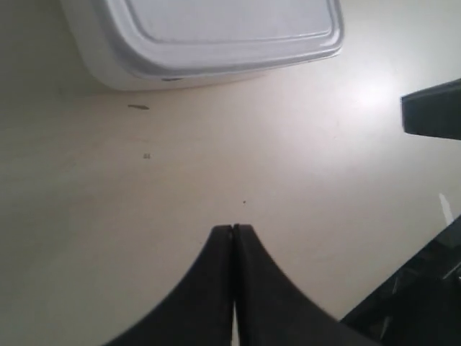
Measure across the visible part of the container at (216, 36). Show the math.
True size ~ 18.2 cm
Edge pixels: (77, 45), (341, 45)
Apparent size = 341 - 77 = 264 px
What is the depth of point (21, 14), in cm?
19.6
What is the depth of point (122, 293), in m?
0.208
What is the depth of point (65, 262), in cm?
19.2
